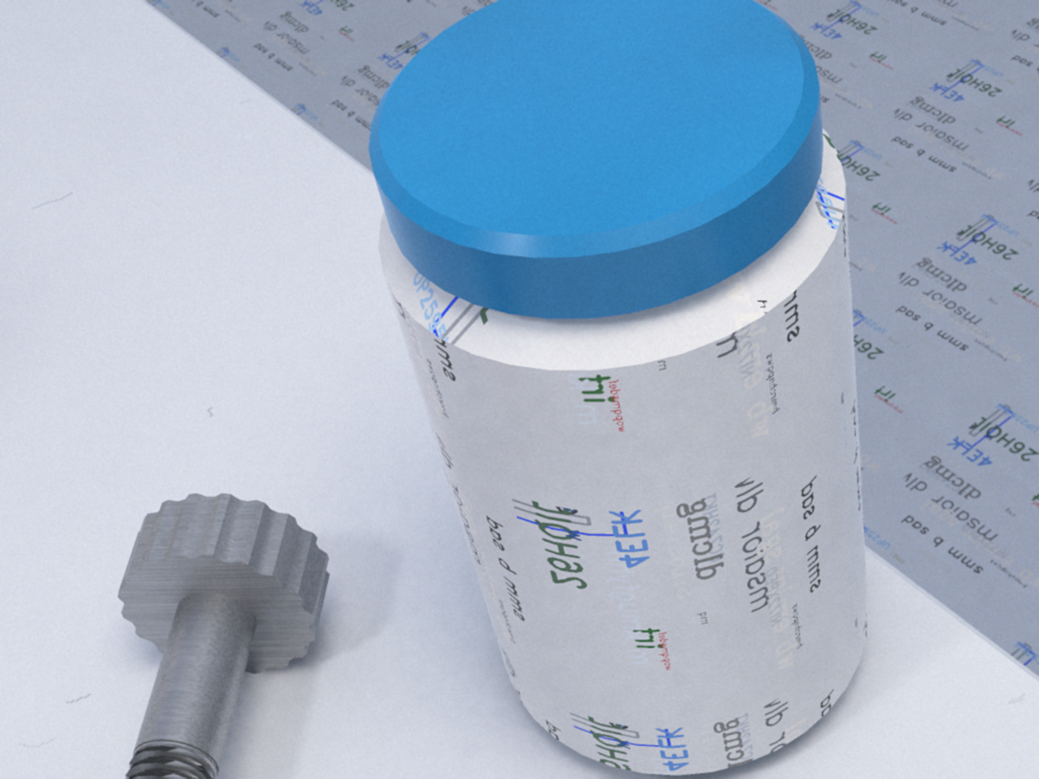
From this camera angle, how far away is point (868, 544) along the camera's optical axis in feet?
4.844

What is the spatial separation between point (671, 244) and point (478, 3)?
199.4 cm

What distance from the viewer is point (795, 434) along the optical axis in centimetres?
25.7

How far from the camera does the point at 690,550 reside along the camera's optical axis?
263 millimetres

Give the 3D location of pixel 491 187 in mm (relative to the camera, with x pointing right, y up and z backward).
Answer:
(-4, 27, -234)

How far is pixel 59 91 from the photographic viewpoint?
50.7 cm

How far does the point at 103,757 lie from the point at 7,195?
0.195 metres

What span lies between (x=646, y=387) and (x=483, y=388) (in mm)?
24

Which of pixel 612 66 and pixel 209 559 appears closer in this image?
pixel 612 66

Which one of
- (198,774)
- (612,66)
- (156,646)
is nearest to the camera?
(612,66)

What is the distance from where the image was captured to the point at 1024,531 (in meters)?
1.458

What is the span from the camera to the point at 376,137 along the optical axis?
0.810ft

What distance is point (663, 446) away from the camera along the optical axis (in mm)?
246

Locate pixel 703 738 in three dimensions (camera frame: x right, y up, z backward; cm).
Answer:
(3.2, -6.0, -29.8)

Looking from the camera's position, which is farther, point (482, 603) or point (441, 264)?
point (482, 603)

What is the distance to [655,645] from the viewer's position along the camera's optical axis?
27.9 centimetres

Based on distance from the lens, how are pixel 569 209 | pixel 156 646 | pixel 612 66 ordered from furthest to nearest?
1. pixel 156 646
2. pixel 612 66
3. pixel 569 209

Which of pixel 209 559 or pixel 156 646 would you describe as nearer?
pixel 209 559

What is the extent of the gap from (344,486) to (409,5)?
1.880 meters

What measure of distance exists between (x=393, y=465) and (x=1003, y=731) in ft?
0.462

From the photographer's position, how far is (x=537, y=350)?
237mm

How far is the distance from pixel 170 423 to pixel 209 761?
0.370 feet

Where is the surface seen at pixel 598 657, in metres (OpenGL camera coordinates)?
(0.013, -0.044, -0.285)
